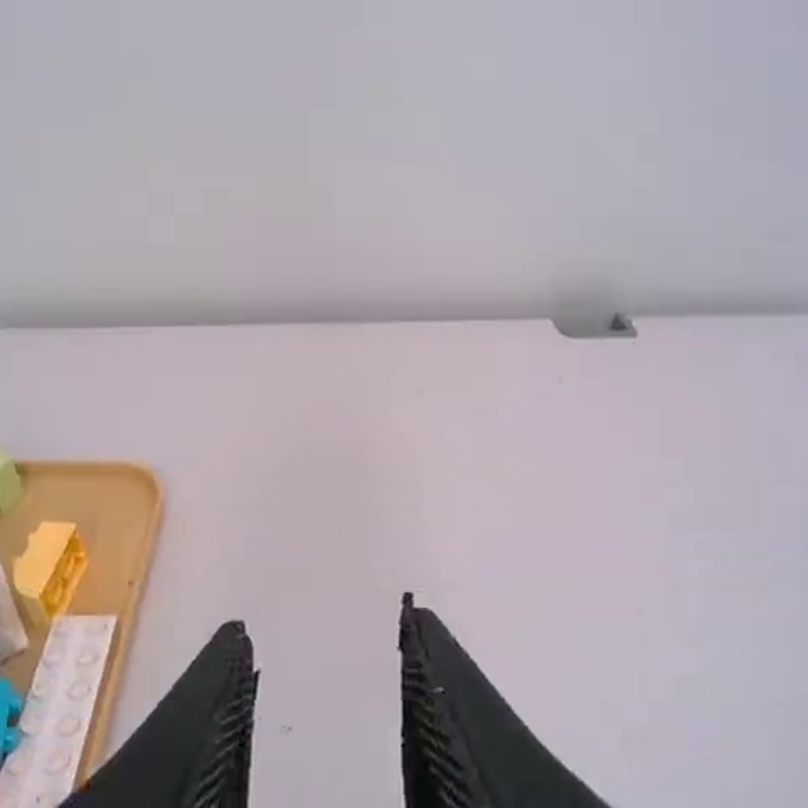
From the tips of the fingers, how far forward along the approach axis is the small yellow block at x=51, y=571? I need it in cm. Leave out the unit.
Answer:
18.5
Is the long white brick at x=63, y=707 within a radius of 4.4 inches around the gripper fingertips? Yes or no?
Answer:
No.
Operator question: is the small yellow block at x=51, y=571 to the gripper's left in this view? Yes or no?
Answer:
Yes.
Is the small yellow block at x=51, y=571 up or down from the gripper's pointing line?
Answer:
down
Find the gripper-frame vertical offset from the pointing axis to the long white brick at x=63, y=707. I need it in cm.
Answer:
down 17.4
